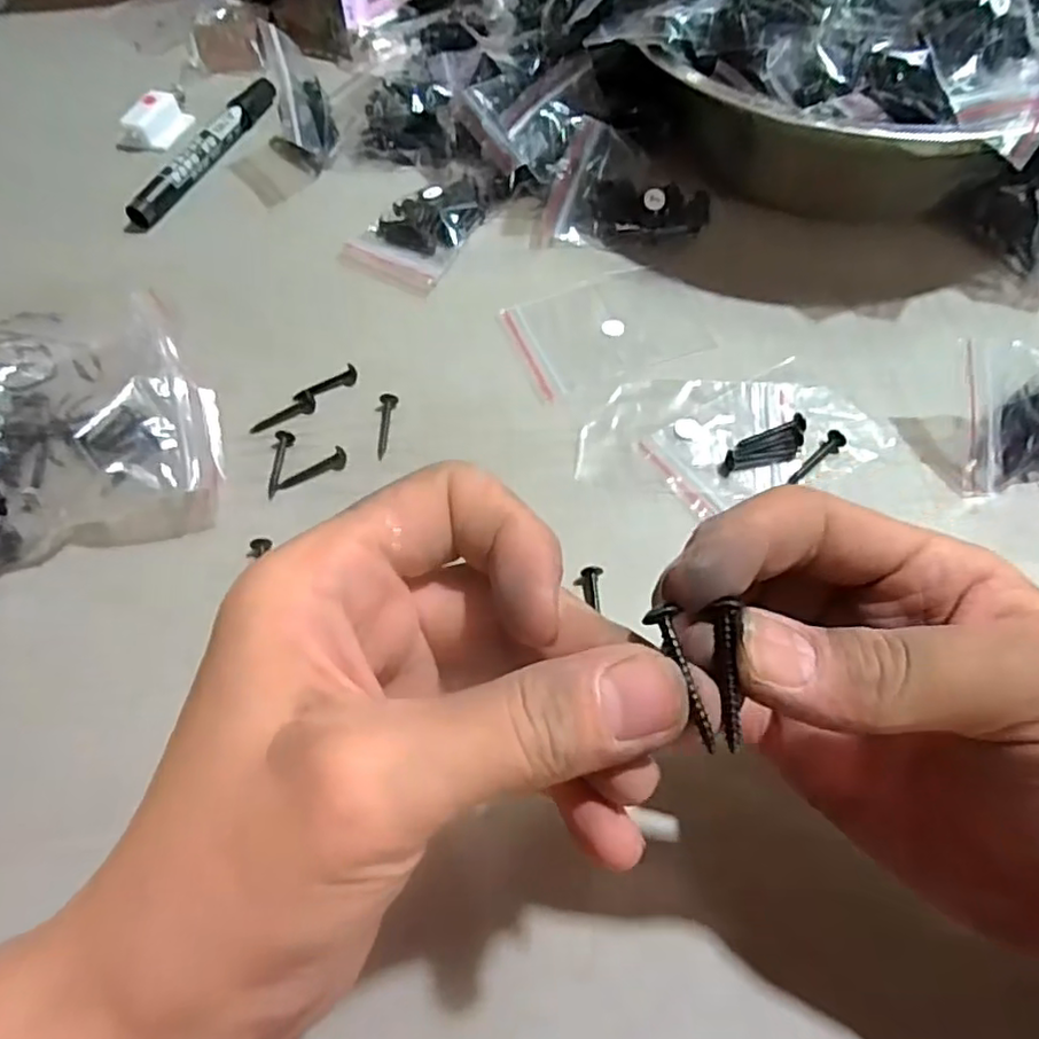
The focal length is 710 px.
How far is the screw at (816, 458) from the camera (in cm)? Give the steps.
Edges: (840, 431), (794, 484)
True size across the line of sight ≈ 2.8 cm
Size in the image = √((840 − 794)² + (484 − 431)²) = 70 px
Distance = focal length × true size ÷ size in the image = 710 × 2.8 ÷ 70 = 28.4 cm
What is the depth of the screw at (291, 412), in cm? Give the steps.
Edges: (251, 434), (310, 391)
True size across the line of sight ≈ 3.2 cm
Size in the image = √((310 − 251)² + (434 − 391)²) = 73 px
Distance = focal length × true size ÷ size in the image = 710 × 3.2 ÷ 73 = 31.1 cm
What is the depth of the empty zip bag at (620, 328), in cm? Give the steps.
Edges: (523, 363), (698, 300)
True size across the line of sight ≈ 8.7 cm
Size in the image = √((698 − 523)² + (363 − 300)²) = 186 px
Distance = focal length × true size ÷ size in the image = 710 × 8.7 ÷ 186 = 33.2 cm
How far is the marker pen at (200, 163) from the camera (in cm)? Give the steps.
Edges: (271, 83), (131, 224)
True size across the line of sight ≈ 11.5 cm
Size in the image = √((271 − 131)² + (224 − 83)²) = 199 px
Distance = focal length × true size ÷ size in the image = 710 × 11.5 ÷ 199 = 41.0 cm
